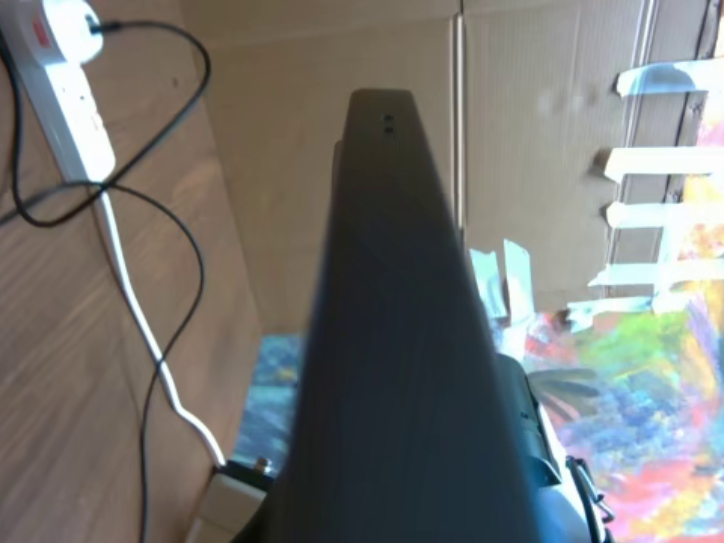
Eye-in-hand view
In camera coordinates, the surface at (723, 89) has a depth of 871mm.
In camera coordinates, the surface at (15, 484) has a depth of 340mm.
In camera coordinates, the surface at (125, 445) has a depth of 487mm.
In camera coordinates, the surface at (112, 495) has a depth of 455mm.
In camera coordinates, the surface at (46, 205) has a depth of 402mm.
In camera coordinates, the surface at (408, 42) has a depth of 814mm.
